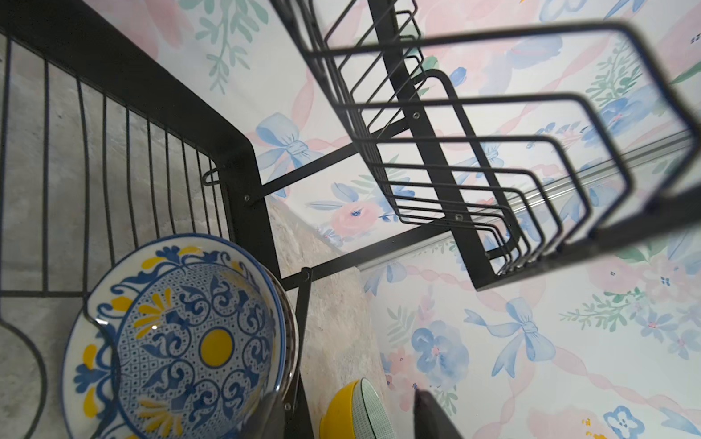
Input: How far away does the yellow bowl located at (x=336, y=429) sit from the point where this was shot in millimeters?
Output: Approx. 344 millimetres.
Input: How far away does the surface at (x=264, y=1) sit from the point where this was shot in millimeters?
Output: Approx. 281 millimetres.
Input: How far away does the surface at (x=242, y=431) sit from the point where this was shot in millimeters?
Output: Approx. 73 millimetres.
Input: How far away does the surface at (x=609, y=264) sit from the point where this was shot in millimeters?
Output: Approx. 677 millimetres.
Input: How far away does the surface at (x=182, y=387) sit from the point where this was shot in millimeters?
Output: Approx. 177 millimetres.
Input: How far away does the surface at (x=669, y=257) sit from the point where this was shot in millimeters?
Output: Approx. 642 millimetres.
